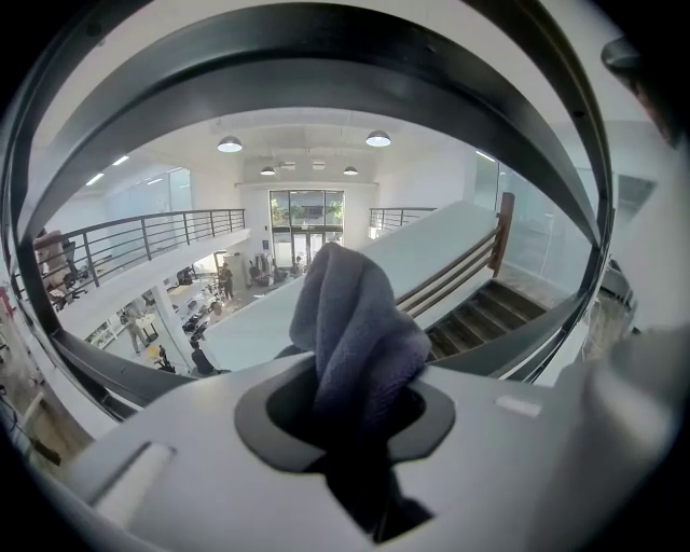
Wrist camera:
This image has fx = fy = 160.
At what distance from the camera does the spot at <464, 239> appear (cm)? 150 cm from the camera.
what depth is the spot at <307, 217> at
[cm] I'd say 614 cm.
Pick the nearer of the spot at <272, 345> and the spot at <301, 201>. The spot at <272, 345>, I think.
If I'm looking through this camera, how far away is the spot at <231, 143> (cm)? Around 185 cm.
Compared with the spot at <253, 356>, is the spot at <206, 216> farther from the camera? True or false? true
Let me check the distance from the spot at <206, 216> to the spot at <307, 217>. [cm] Straight line: 359 cm.
